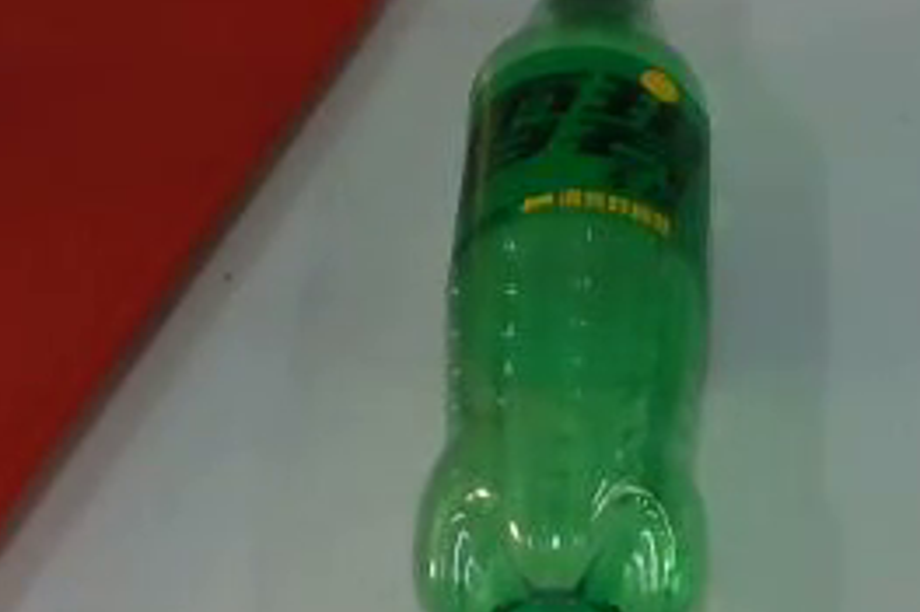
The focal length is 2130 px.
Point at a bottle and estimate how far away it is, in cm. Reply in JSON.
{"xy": [557, 550], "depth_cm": 44.0}
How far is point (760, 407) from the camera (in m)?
0.522
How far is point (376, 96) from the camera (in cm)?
60.3
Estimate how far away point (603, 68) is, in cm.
51.5
